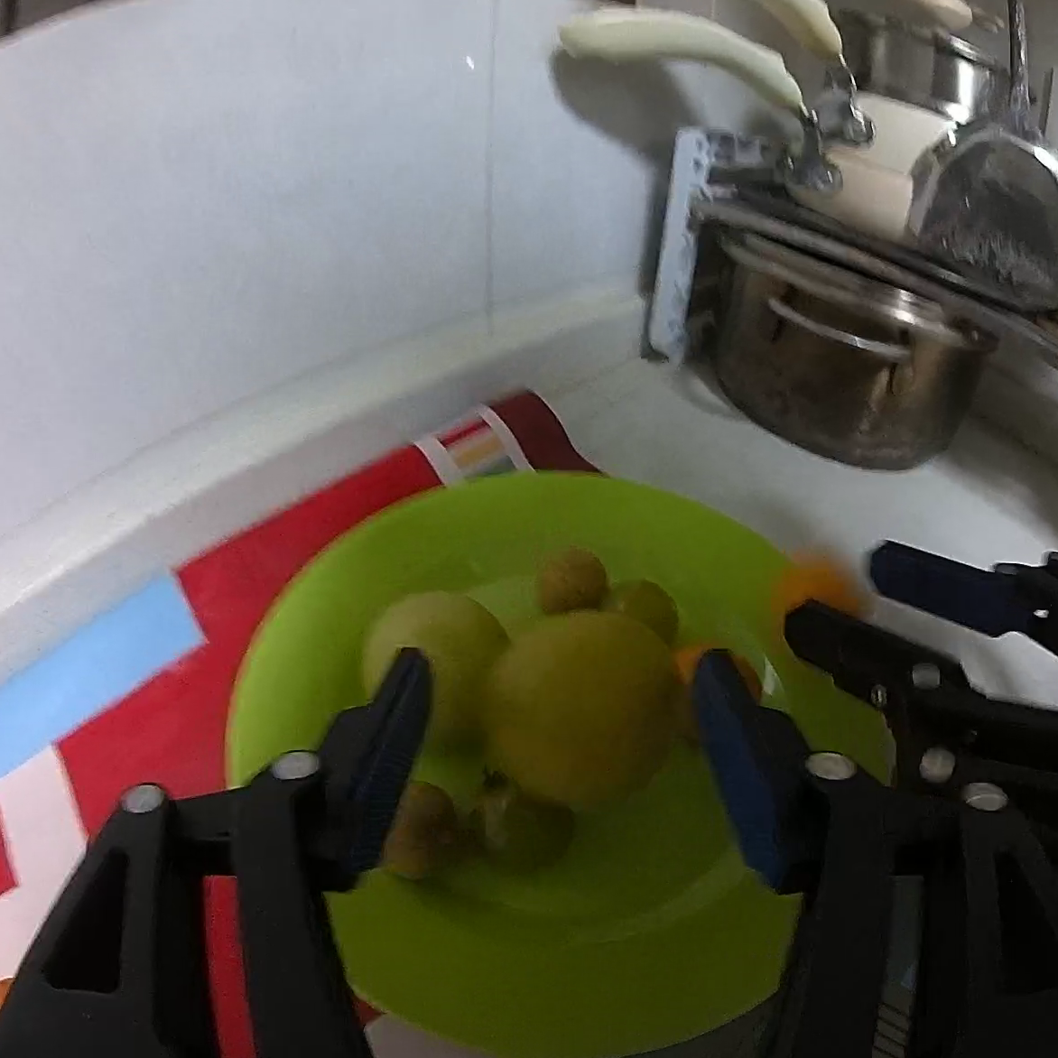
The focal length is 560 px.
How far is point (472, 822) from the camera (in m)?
0.140
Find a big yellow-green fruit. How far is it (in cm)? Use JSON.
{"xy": [580, 692], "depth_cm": 13.5}
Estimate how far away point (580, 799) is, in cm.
13.1
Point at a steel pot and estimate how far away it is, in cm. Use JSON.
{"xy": [841, 362], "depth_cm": 26.4}
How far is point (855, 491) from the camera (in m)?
0.292
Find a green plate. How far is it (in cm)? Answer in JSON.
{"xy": [651, 937], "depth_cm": 12.1}
